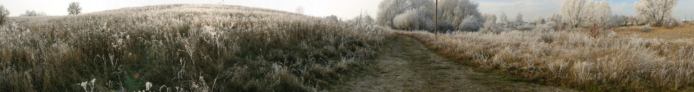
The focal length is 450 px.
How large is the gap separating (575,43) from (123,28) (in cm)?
1224

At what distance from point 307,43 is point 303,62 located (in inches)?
52.3

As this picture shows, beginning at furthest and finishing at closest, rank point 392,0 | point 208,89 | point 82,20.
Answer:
1. point 392,0
2. point 82,20
3. point 208,89

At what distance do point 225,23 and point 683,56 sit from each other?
10.1 m

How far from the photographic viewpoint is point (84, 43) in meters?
7.32

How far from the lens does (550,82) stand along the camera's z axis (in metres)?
6.35

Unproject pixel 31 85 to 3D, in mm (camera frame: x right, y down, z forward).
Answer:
(-3728, 469, 5666)

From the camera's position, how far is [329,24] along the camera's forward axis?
11.5 m

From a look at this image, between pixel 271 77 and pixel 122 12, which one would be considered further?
pixel 122 12

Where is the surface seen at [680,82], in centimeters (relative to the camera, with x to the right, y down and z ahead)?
(468, 52, 603)

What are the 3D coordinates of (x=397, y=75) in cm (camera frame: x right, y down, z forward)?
(84, 47, 727)

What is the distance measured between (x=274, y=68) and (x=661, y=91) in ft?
17.6

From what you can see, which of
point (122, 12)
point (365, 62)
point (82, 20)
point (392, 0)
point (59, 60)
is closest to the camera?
point (59, 60)

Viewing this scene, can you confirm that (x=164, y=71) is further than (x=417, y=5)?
No

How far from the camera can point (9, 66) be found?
703cm

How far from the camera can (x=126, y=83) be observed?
6.05 m

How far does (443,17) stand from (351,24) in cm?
3071

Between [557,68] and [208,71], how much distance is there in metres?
5.16

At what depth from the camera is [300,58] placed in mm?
7779

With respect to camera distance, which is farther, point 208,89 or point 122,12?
point 122,12

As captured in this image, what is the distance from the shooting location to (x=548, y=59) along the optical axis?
7543 millimetres

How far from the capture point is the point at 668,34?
99.0 feet

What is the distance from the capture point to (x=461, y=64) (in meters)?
8.29
